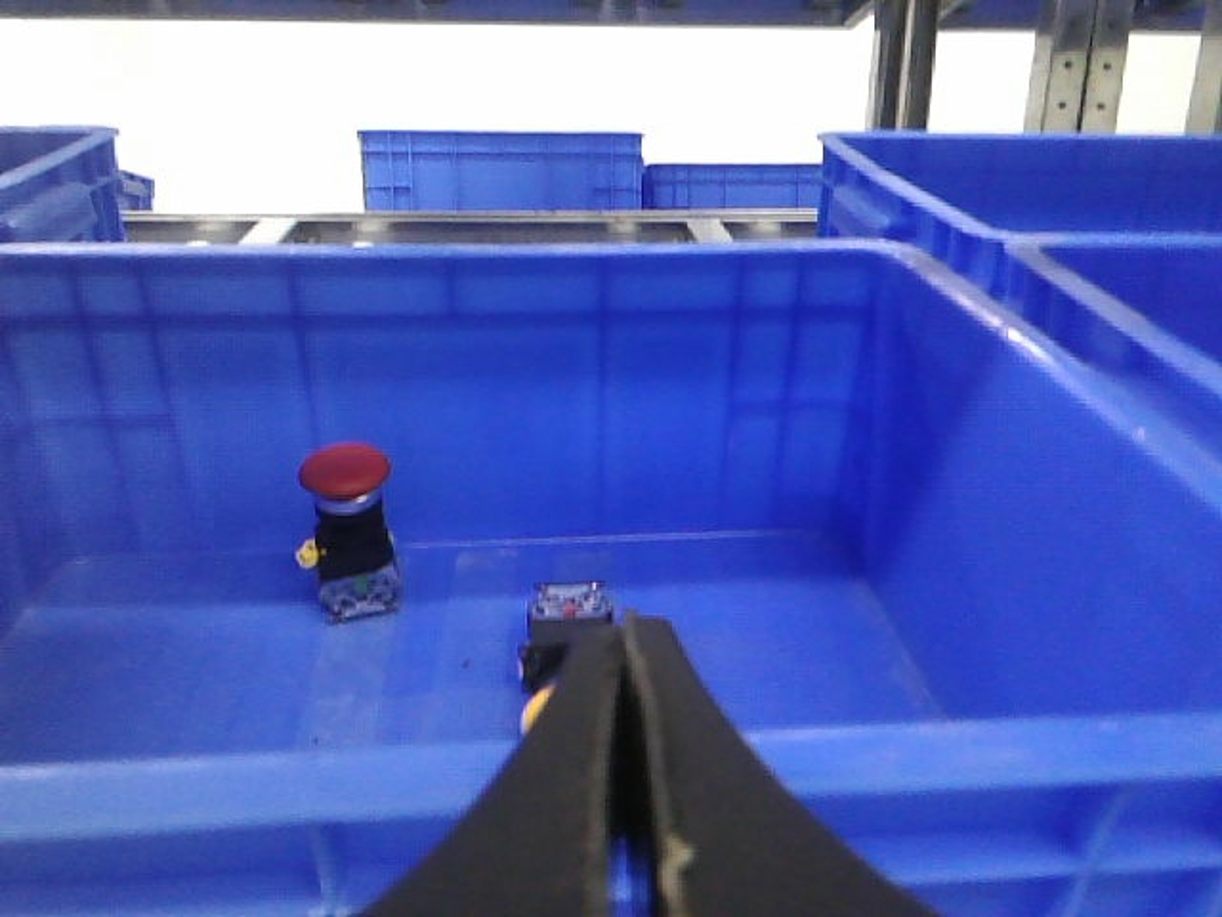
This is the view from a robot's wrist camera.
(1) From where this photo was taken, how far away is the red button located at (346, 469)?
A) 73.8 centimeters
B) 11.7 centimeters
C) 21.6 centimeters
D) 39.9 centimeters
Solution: D
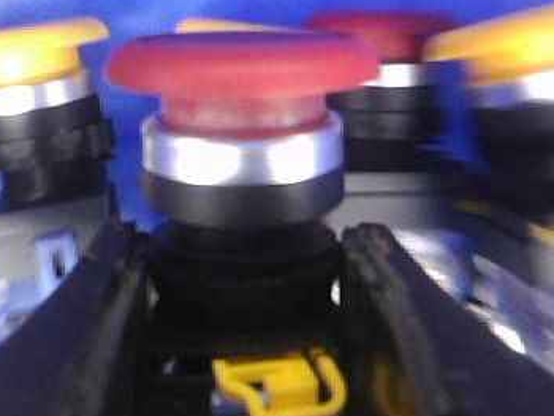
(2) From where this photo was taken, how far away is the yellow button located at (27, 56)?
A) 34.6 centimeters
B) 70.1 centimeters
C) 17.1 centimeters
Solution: C
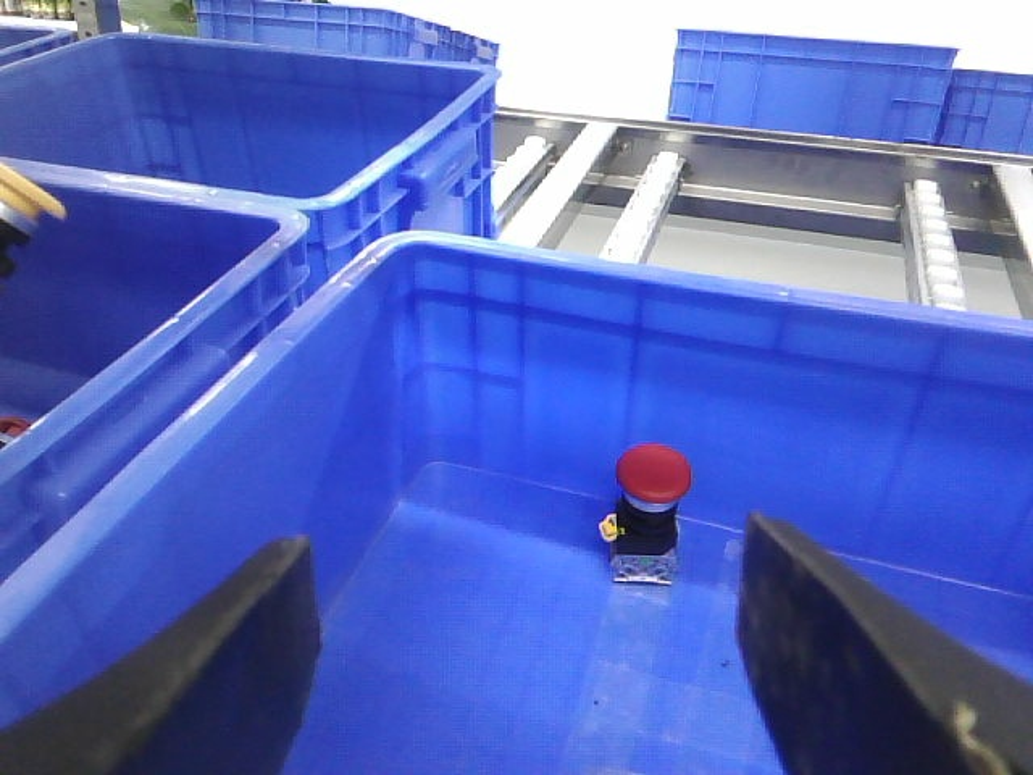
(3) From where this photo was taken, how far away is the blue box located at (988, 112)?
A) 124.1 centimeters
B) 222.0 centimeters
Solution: A
